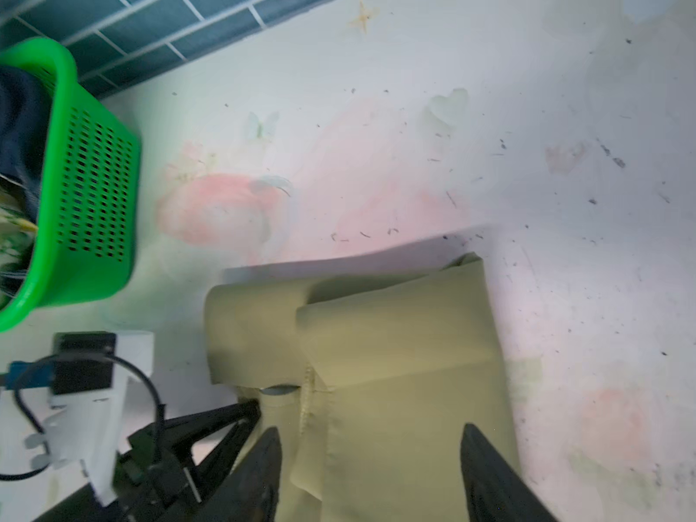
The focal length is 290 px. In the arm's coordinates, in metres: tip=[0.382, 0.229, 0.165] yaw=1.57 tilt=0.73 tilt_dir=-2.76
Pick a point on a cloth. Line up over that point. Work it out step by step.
Cloth: pixel (393, 342)
Where the gripper would land: (418, 379)
Gap right in the image ~ -0.014 m
Gap up in the image ~ 0.025 m
Image right, in the arm's axes = (cos(yaw), sin(yaw)) = (cos(1.57), sin(1.57)) = (0.001, 1.000)
Image up, in the arm's axes = (-sin(yaw), cos(yaw)) = (-1.000, 0.001)
Move = gap right * image right + gap up * image up = -0.014 * (0.001, 1.000) + 0.025 * (-1.000, 0.001) = (-0.025, -0.014) m
Goal = tip + move = (0.382, 0.229) + (-0.025, -0.014) = (0.357, 0.215) m
Length of the move = sqrt((-0.025)**2 + (-0.014)**2) = 0.029 m
Already lined up (within 0.02 m)? 0.029 >= 0.02, so no
